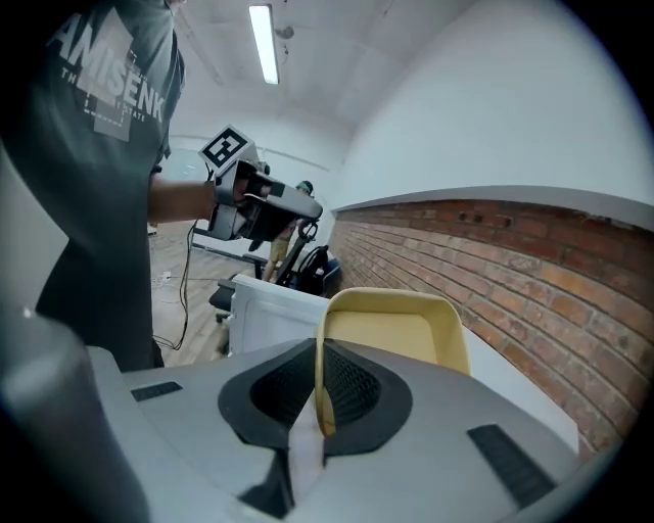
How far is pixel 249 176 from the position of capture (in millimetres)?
177

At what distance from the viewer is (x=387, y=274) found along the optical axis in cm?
90.8

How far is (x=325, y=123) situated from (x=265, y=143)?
116.3cm

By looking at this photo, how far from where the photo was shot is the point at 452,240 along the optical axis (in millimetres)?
533

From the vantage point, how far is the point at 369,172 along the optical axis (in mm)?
1245

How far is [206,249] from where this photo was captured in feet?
8.275

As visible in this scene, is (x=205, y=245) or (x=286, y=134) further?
(x=205, y=245)

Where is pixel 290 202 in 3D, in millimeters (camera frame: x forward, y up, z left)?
(186, 73, 42)

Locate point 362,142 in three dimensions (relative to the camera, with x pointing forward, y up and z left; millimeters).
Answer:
(1729, 1570, -506)

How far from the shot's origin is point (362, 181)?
137.1 centimetres

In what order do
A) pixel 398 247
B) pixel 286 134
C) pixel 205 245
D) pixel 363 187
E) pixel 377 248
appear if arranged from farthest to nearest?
pixel 205 245, pixel 286 134, pixel 363 187, pixel 377 248, pixel 398 247

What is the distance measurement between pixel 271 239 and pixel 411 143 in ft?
3.272

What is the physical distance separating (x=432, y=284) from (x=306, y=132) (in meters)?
3.024

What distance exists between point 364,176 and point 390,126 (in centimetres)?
51.4

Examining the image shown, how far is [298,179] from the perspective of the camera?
243.8 cm

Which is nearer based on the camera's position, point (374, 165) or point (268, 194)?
point (268, 194)

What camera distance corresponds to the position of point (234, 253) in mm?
2638
